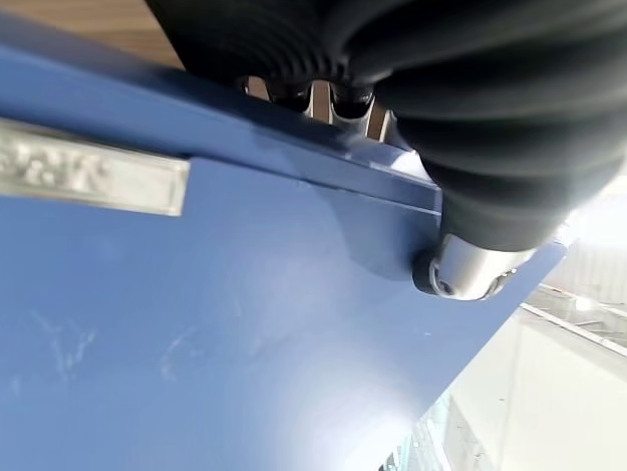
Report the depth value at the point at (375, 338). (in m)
About 0.121 meters
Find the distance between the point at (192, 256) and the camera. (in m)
About 0.075 meters
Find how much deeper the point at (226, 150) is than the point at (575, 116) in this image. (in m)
About 0.026 meters
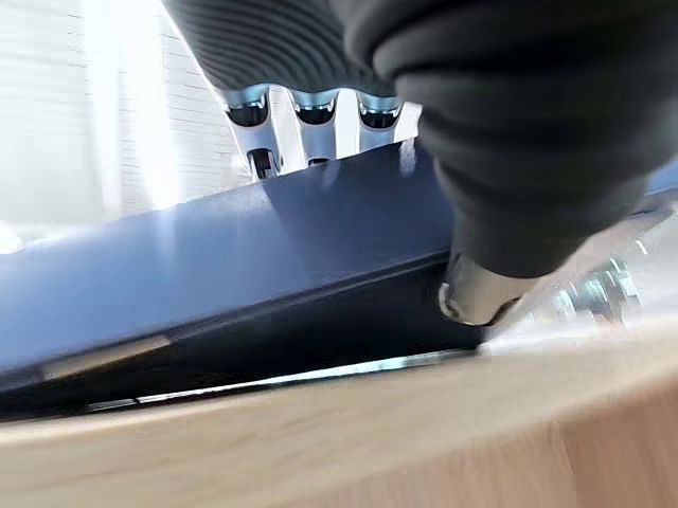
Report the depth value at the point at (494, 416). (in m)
About 0.131 meters
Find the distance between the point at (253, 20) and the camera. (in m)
About 0.062 meters
